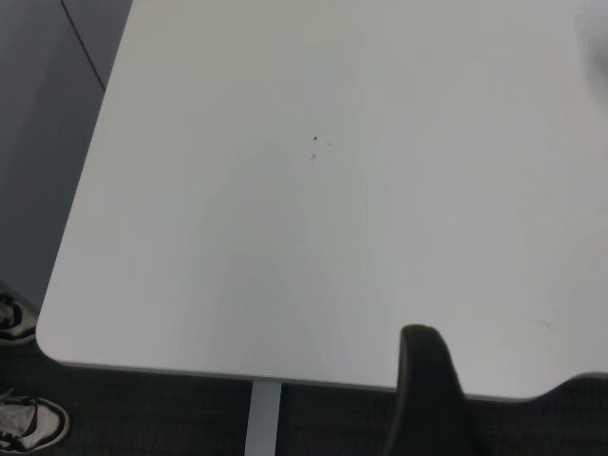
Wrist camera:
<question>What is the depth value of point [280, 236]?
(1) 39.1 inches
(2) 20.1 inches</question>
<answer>2</answer>
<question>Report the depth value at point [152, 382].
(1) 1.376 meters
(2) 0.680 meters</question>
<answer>1</answer>
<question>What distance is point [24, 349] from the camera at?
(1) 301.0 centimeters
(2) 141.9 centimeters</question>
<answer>2</answer>
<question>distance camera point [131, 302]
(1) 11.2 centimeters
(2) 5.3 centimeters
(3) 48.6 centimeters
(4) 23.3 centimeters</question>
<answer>3</answer>
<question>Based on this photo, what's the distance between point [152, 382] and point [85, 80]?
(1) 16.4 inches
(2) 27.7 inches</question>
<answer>2</answer>
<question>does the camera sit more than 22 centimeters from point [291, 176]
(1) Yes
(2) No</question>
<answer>1</answer>
